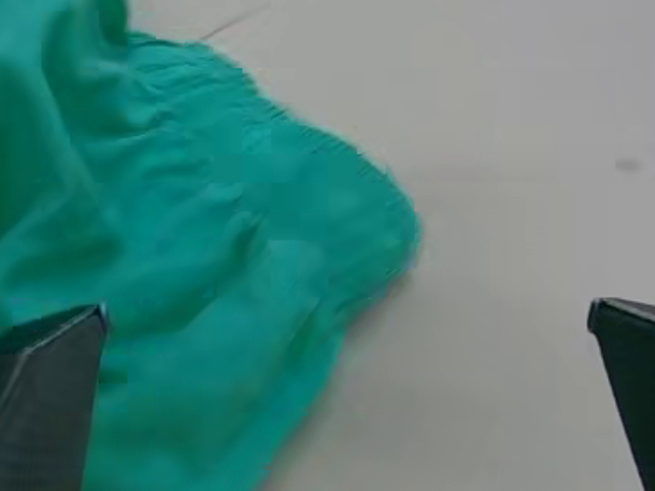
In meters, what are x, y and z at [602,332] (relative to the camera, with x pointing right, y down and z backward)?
(0.038, 0.012, -0.101)

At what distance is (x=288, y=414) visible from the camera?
15.9cm

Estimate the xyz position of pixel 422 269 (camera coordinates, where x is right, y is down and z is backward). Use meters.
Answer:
(0.024, 0.006, -0.179)

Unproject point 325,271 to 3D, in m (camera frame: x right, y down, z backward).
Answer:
(-0.001, 0.007, -0.178)

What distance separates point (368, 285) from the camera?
17.8cm

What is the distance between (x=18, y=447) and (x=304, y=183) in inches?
5.25

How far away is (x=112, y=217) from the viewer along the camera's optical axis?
177 millimetres

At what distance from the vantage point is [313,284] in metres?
0.175

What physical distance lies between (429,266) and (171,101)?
0.304 feet

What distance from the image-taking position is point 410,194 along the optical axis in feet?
0.641

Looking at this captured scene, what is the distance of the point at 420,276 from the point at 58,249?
3.55 inches

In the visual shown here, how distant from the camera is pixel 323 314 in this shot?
0.174 metres

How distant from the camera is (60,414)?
77 mm

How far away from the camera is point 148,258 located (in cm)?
17.2

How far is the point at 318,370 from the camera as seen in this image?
0.165 metres
